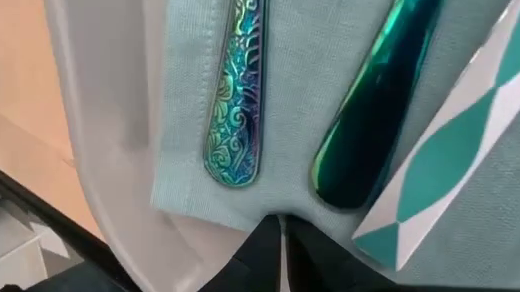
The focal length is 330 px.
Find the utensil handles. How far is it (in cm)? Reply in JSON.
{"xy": [235, 102], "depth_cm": 8.9}
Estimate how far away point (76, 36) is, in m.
0.099
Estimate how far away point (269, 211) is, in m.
0.102
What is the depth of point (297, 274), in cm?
8.2
